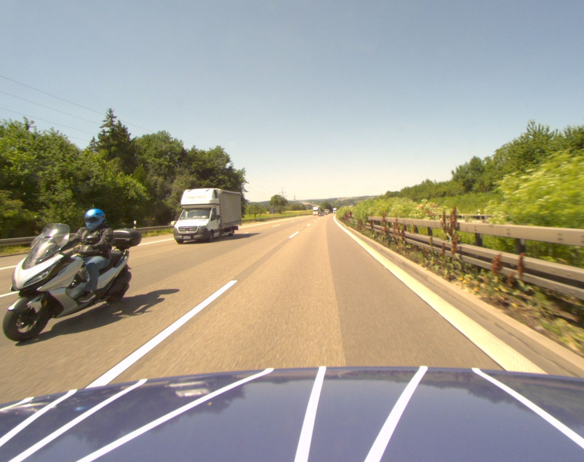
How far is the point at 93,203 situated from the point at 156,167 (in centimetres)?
2819

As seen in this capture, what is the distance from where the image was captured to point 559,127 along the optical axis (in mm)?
38905

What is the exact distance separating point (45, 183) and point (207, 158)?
38330 mm

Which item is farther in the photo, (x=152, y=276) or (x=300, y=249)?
(x=300, y=249)

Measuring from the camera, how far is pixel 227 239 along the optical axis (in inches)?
824

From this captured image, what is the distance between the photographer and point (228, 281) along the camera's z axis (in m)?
7.81

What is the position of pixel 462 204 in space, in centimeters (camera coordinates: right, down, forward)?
(3301, -513, 5432)

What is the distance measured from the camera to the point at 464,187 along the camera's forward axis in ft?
197

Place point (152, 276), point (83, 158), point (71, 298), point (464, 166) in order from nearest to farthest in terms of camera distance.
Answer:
point (71, 298)
point (152, 276)
point (83, 158)
point (464, 166)

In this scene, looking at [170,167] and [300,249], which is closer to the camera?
[300,249]

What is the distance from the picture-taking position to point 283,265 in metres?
9.68

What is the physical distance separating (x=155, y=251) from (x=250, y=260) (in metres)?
6.54

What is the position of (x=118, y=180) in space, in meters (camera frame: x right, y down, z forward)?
(-16.32, -4.85, 30.28)

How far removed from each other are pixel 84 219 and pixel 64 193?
2176 mm

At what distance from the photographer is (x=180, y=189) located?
5127 centimetres

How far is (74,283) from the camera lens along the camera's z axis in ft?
15.1

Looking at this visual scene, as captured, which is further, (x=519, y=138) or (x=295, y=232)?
(x=519, y=138)

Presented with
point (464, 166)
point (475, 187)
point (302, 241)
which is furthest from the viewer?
point (464, 166)

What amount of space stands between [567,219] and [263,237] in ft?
60.8

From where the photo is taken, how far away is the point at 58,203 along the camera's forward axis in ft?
72.6

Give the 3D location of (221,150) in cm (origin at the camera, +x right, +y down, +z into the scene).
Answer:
(-1438, -1678, 6375)

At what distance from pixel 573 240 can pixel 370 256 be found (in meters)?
6.81

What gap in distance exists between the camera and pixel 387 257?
972 centimetres
